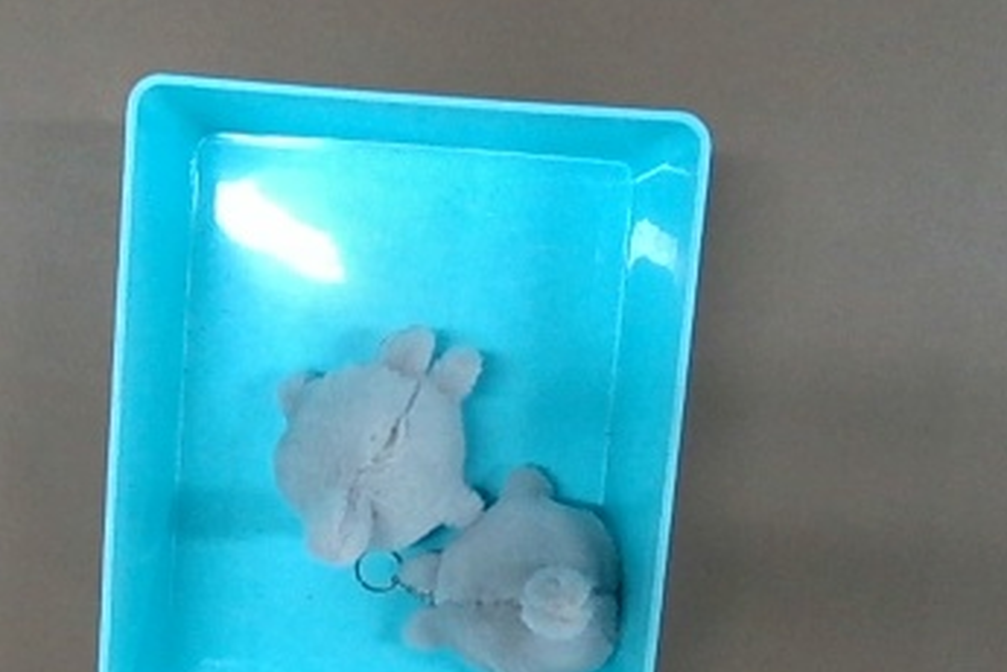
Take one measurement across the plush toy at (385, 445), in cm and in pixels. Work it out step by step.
True span ≈ 9.2 cm
Edges: (278, 485), (459, 418)
Apparent span = sqrt((459 - 278)^2 + (485 - 418)^2) = 193 px
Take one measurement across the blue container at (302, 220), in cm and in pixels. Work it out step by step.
True span ≈ 24.6 cm
Edges: (111, 443), (673, 483)
Apparent span = sqrt((673 - 111)^2 + (483 - 443)^2) = 563 px
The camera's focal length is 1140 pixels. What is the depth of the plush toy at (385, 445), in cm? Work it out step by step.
Depth = focal length * true span / apparent span = 1140 * 9.2 / 193 = 54.3 cm
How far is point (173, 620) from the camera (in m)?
0.594
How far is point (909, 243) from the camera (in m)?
0.566
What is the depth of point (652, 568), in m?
0.493
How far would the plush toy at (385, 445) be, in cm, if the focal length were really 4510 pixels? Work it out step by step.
Depth = focal length * true span / apparent span = 4510 * 9.2 / 193 = 215.0 cm
